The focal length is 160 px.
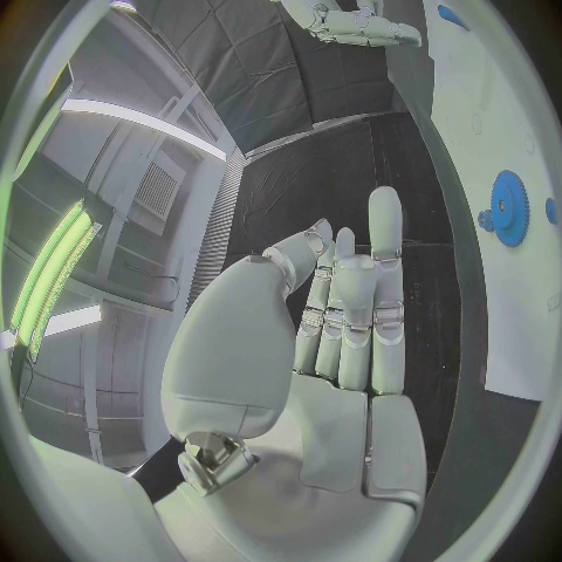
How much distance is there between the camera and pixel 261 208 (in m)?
1.068

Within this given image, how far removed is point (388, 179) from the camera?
70.4cm

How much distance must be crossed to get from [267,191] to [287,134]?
515mm

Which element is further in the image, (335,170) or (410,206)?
(335,170)

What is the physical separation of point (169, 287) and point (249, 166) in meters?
1.273

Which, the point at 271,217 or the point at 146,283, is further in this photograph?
the point at 146,283

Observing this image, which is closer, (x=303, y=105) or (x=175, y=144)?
(x=303, y=105)

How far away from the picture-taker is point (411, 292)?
1.867 ft

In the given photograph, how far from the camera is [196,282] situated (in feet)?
4.004

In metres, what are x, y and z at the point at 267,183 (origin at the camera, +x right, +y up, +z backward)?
(-0.126, 0.612, -1.119)

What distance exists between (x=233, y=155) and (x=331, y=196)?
1384 mm

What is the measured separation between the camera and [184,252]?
4.759ft

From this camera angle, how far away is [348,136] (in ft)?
2.948

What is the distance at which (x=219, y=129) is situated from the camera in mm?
2010

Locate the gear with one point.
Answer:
(506,207)

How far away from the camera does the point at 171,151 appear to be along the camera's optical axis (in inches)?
53.99

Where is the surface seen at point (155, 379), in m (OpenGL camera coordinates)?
(-1.257, -0.763, -1.123)

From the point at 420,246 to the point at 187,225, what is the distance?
2.044 metres
